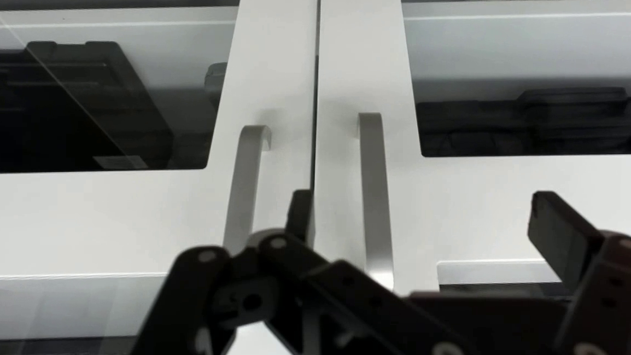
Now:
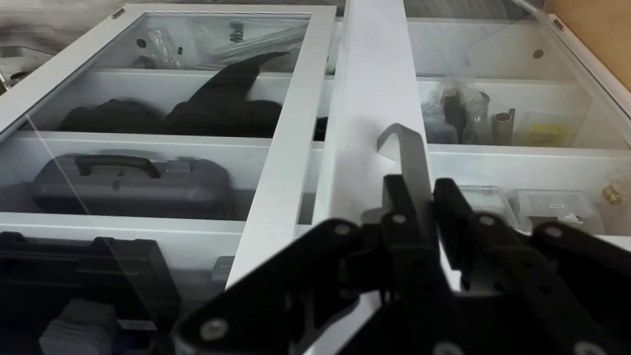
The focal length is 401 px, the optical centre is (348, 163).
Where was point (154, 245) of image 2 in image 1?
[116, 50]
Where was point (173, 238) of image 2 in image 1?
[138, 37]
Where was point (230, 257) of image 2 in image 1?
[222, 64]
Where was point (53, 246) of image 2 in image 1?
out of view
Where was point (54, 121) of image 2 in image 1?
out of view
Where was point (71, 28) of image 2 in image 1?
out of view
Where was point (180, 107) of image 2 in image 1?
out of view
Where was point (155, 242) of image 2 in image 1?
[115, 44]
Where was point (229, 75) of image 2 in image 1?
out of view
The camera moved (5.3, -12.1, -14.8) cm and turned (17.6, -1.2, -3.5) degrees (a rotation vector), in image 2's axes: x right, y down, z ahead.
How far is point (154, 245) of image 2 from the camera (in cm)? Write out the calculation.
Match in image 1: (116, 50)
Lens distortion: small
Without the rotation = (116, 50) rotated by (-17.6, 1.2, 3.5) degrees = (140, 164)
Shift in y = 164 - 245 = -81 px
Pixels from centre = 164 - 163 = 1 px
Depth = (focal length * move down - pixels from centre * move ahead) / shift = (401 * (-12.1) - 1 * (-14.8)) / (-81) = (-4852.1 - (-14.8)) / (-81) = -4837.3 / (-81) = 59.7 cm
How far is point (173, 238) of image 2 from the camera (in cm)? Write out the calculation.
Match in image 1: (138, 37)
Lens distortion: small
Without the rotation = (138, 37) rotated by (-17.6, 1.2, 3.5) degrees = (163, 153)
Shift in y = 153 - 238 = -85 px
Pixels from centre = 153 - 163 = -10 px
Depth = (focal length * move down - pixels from centre * move ahead) / shift = (401 * (-12.1) - (-10) * (-14.8)) / (-85) = (-4852.1 - 148) / (-85) = -5000.1 / (-85) = 58.8 cm
